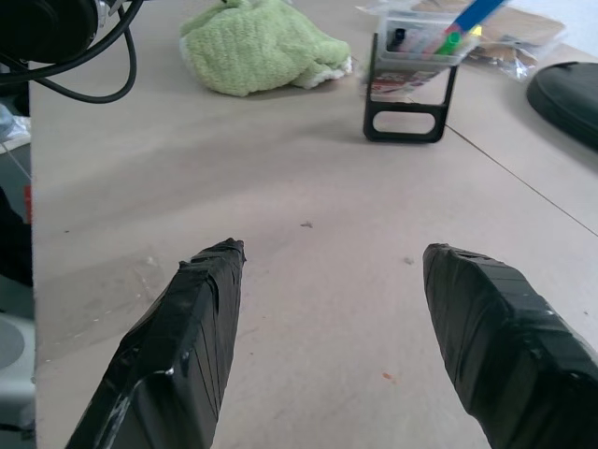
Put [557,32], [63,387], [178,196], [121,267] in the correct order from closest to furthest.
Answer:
[63,387] → [121,267] → [178,196] → [557,32]

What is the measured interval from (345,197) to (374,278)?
0.242 ft

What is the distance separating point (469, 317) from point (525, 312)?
13 millimetres

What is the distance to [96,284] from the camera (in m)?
0.213

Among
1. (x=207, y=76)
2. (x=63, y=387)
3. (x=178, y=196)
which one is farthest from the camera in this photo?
(x=207, y=76)

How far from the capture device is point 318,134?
1.082 feet

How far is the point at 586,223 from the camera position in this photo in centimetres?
26.1

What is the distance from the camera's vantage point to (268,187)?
0.277 metres

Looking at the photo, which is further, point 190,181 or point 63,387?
point 190,181

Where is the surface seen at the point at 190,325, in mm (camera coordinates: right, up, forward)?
(-18, -17, 63)

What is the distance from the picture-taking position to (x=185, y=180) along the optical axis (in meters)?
0.281

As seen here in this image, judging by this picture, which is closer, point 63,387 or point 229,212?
point 63,387

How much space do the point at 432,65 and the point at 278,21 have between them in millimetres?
187

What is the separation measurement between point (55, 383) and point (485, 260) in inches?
7.73

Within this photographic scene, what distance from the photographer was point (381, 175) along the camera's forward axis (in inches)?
11.46

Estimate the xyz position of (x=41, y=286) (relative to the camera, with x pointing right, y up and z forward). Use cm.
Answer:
(-14.9, -3.7, 21.2)

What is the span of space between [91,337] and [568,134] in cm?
43.0

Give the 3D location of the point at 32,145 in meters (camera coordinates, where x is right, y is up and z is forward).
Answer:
(-0.225, 0.068, 0.310)

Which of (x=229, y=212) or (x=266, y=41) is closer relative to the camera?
(x=229, y=212)

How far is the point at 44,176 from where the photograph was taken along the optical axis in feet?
0.925

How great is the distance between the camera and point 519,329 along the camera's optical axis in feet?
0.197

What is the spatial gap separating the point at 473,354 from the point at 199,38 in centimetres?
38.4

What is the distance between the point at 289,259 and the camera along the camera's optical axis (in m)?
0.229
